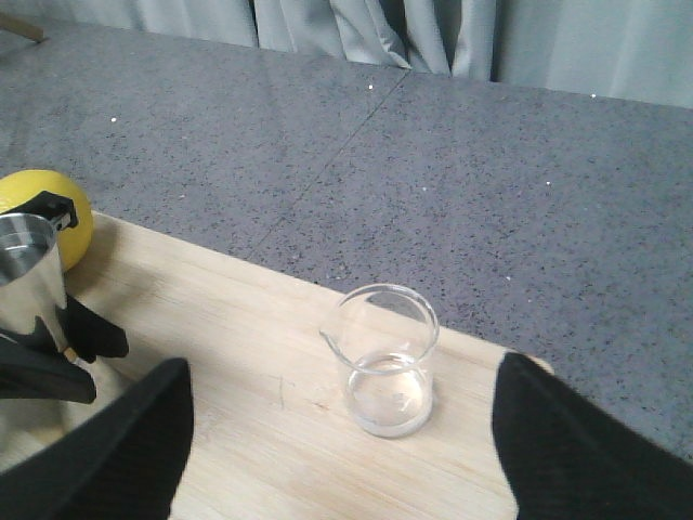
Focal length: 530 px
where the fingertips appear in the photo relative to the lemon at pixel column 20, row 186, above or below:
below
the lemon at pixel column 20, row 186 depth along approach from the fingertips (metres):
0.228
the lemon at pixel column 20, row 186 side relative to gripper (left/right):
left
